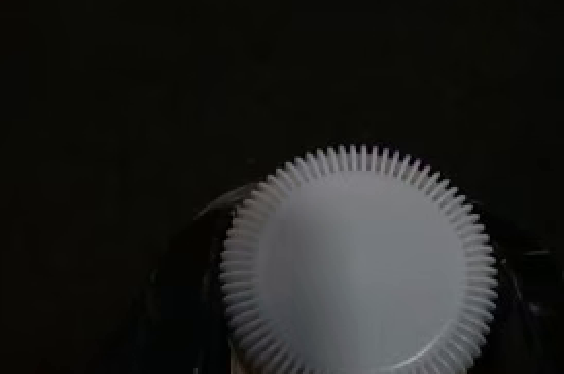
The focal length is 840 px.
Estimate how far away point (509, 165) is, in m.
0.60
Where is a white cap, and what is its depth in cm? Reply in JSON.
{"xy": [359, 276], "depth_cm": 8.0}
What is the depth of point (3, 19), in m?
0.60
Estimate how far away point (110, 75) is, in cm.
61.0
